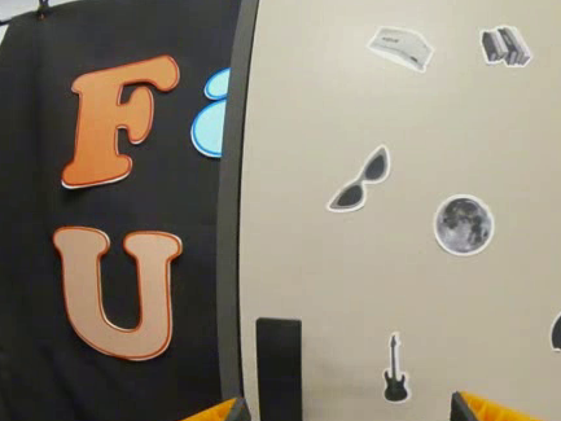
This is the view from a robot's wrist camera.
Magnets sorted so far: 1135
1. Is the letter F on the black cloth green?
No, the letter F is orange.
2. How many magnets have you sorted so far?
1135 magnets
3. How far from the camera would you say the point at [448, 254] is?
approx. 0.29 m
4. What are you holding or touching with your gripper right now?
Your gripper doesn't appear to be holding or touching anything.
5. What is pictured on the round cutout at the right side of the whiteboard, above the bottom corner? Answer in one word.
Moon
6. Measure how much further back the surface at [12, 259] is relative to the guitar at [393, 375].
approx. 0.62 m
